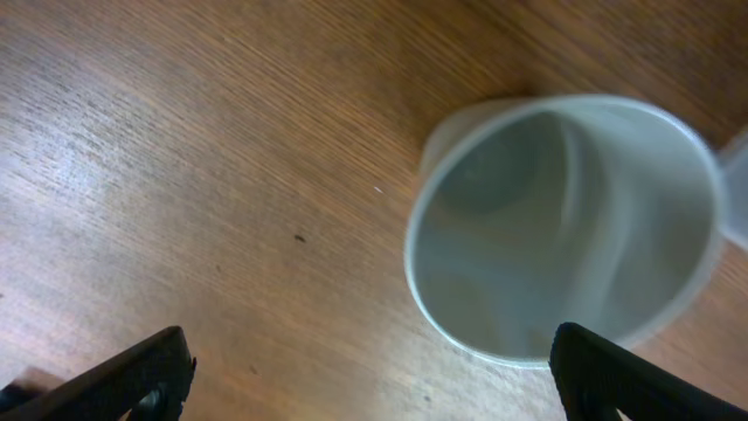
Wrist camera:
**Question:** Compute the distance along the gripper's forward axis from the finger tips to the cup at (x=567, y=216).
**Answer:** 78 millimeters

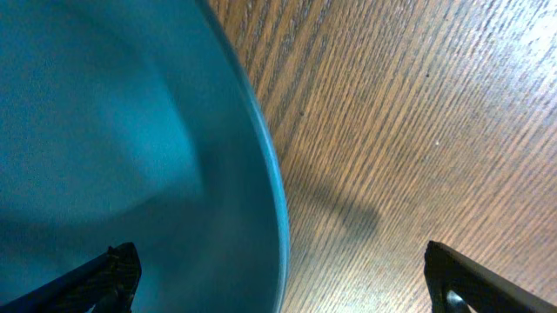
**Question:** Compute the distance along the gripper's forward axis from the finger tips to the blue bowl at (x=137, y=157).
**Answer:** 31 millimeters

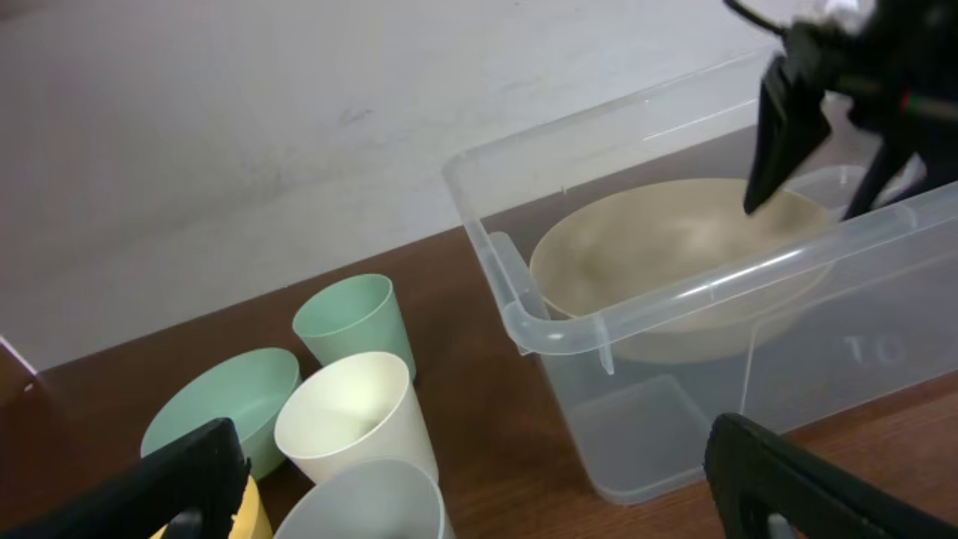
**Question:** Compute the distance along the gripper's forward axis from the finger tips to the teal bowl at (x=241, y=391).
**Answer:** 255 millimeters

